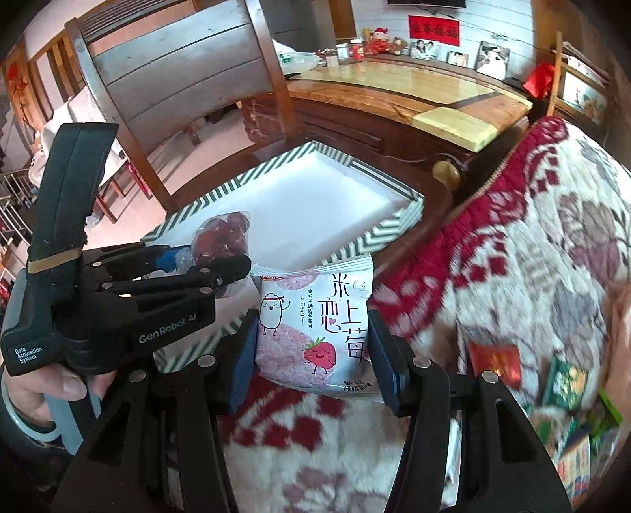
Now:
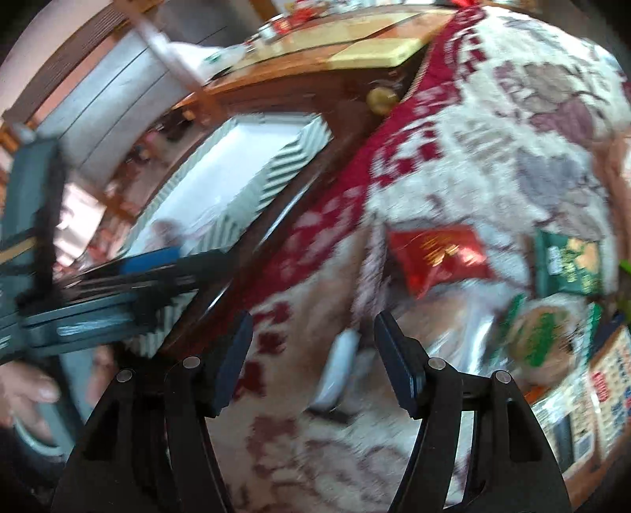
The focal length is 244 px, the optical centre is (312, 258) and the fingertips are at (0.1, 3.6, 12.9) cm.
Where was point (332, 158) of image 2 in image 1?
[416, 239]
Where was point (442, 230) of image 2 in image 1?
[500, 348]
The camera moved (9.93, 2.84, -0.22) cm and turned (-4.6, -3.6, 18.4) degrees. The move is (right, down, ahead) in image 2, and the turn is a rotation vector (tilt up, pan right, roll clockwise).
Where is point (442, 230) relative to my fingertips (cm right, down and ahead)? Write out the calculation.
In image 1: (500, 348)
Lens distortion: too large to triangulate
Estimated depth: about 14.1 cm
Right of the camera: about 8.4 cm
Down from the camera: about -1.8 cm
From the fingertips = (right, down, depth) - fingertips = (8.4, -1.8, 14.1) - (0.1, 3.6, 12.9) = (8.3, -5.4, 1.2) cm
Between the fingers? no
